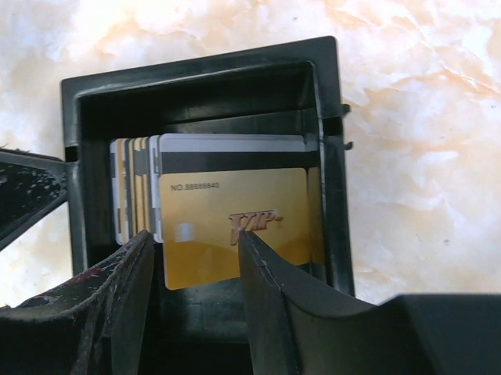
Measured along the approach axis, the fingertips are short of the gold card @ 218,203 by 0.01 m.
